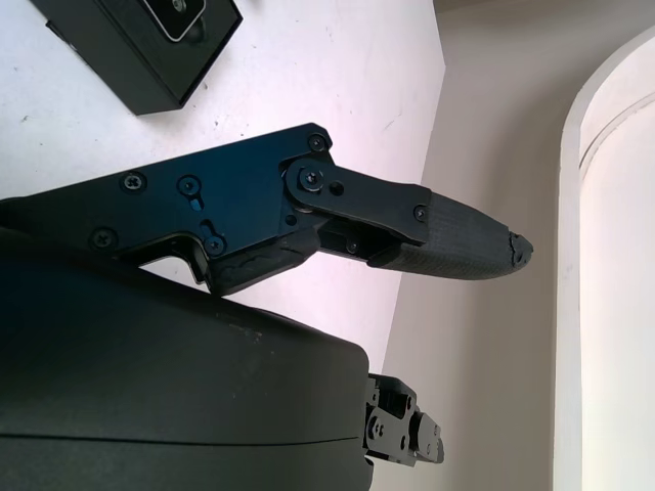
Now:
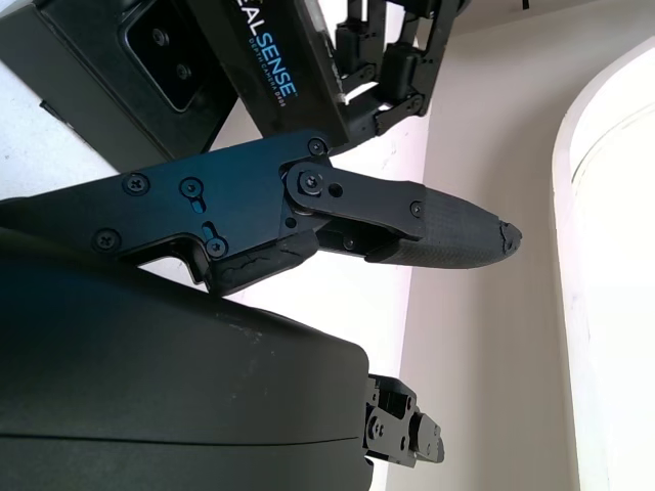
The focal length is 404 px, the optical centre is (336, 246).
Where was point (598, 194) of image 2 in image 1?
[606, 174]
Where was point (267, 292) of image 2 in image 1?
hidden
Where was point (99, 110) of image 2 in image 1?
[99, 33]
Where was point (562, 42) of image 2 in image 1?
[587, 14]
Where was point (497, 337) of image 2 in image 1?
[490, 306]
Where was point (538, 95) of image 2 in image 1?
[556, 70]
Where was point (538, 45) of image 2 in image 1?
[562, 17]
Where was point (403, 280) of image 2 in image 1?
hidden
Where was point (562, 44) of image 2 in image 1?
[587, 17]
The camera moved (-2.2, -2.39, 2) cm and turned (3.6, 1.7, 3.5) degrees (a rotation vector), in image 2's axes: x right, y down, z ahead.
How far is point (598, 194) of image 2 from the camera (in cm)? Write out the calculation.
Same point in image 1: (606, 174)
Lens distortion: small
Corrected for the turn = (606, 174) rotated by (-3.6, -1.7, -3.5) degrees = (582, 186)
Parallax in x = 582 − 598 = -16 px
Pixels from centre = 582 − 336 = 246 px
Depth = (focal length × move right − pixels from centre × move ahead) / parallax = (404 × (-2.2) − 246 × 2) / (-16) = (-888.8 − 492) / (-16) = -1380.8 / (-16) = 86.3 cm
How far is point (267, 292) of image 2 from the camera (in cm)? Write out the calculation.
Same point in image 1: hidden, so can't triangulate
Depth by eye ≈ 34.7 cm
